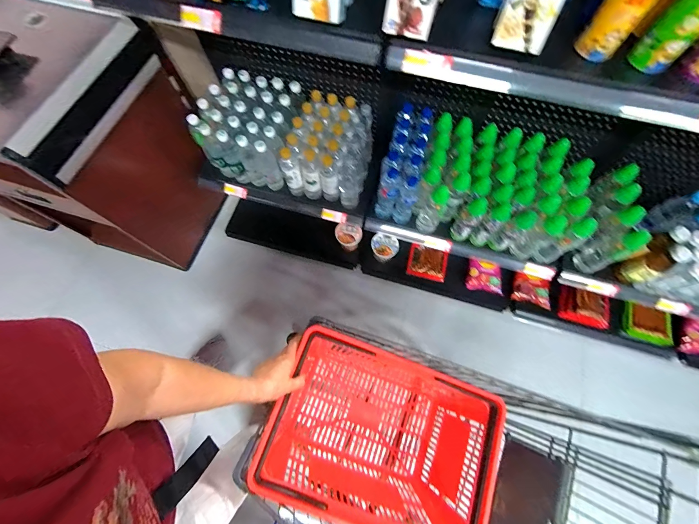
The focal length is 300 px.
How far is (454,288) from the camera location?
135.0 cm

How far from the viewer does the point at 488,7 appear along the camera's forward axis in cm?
60.8

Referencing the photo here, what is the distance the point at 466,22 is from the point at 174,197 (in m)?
1.220

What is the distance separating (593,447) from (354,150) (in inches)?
40.26

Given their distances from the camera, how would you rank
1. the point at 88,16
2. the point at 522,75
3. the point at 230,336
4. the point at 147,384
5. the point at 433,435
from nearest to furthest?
1. the point at 147,384
2. the point at 522,75
3. the point at 433,435
4. the point at 88,16
5. the point at 230,336

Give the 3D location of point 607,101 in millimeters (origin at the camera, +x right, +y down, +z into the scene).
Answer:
(499, -310, 570)

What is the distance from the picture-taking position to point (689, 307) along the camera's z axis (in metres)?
0.941

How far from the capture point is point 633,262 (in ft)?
3.071

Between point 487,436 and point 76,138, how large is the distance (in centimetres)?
134.2

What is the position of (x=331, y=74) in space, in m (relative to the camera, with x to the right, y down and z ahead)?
(-0.062, -0.643, 1.009)

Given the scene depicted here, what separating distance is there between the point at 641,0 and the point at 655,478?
782 mm

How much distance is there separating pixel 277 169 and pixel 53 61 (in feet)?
2.697

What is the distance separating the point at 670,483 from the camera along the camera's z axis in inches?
18.67

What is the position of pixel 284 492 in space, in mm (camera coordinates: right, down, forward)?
(-126, 449, 575)

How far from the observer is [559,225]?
852 mm

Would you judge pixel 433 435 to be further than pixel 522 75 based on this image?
Yes

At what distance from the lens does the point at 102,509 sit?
23.0cm

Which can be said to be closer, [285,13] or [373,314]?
[285,13]

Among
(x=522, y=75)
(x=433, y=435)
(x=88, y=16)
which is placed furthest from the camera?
(x=88, y=16)

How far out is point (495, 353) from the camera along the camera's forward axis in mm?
1328

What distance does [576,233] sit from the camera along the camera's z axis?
0.854m

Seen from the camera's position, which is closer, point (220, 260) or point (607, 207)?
point (607, 207)

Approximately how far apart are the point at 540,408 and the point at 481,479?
0.728ft
